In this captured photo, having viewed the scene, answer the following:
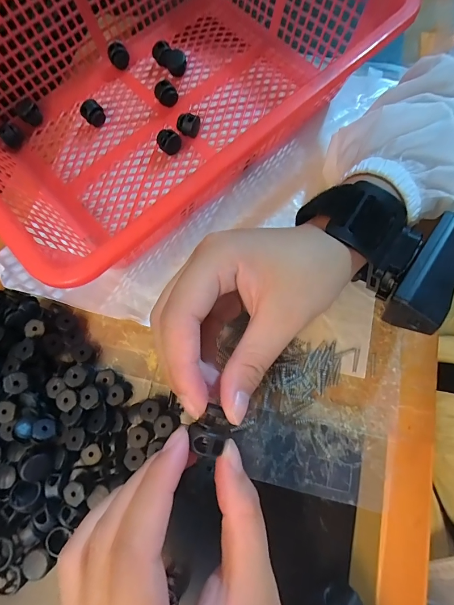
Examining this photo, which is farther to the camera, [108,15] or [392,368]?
[108,15]

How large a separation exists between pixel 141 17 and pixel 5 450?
1.180 feet

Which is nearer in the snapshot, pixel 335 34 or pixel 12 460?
pixel 12 460

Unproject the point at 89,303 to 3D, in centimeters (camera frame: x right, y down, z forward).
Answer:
(-9.8, 0.1, 22.9)

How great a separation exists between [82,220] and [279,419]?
20.9 centimetres

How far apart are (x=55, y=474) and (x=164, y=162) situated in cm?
23.5

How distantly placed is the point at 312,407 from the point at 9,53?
34.6cm

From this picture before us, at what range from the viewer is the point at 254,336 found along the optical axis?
152 millimetres

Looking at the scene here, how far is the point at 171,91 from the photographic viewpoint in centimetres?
26.2

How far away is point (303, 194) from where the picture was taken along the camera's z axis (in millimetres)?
253

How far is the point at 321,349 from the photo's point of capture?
0.22m

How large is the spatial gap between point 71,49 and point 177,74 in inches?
3.51

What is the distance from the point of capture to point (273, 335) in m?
0.15

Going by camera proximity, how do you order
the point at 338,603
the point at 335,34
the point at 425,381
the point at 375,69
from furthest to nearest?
the point at 375,69 → the point at 335,34 → the point at 425,381 → the point at 338,603

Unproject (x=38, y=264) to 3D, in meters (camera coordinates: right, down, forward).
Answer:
(-0.099, -0.020, 0.169)

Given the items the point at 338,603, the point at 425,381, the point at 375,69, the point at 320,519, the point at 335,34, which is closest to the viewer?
the point at 338,603

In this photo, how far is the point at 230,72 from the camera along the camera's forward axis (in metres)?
0.28

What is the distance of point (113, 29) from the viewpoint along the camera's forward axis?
0.28 meters

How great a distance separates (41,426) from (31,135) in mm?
237

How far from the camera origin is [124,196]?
25.7 cm

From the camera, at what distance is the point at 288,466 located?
0.21 meters

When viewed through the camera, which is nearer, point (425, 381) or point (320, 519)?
point (320, 519)

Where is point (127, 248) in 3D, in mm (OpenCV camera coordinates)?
(-53, -29, 171)
